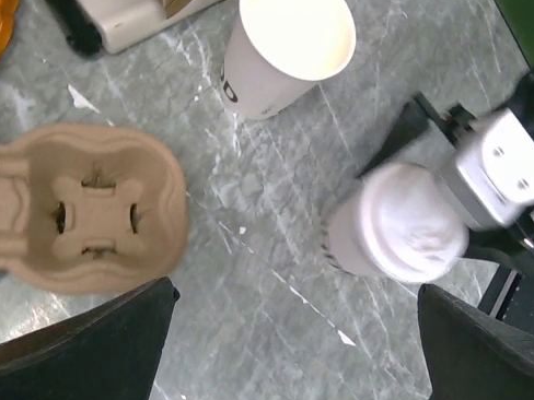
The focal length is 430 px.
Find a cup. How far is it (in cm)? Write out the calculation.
Position in the image: (293, 35)
Edges: (228, 47), (353, 47)
Size in pixels = 353 − 228 = 125 px
Physical size ≈ 9.3 cm
Depth = focal length × physical size ÷ size in pixels = 430 × 9.3 ÷ 125 = 32.0 cm
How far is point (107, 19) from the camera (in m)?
0.319
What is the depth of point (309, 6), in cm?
32.4
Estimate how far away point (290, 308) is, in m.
0.382
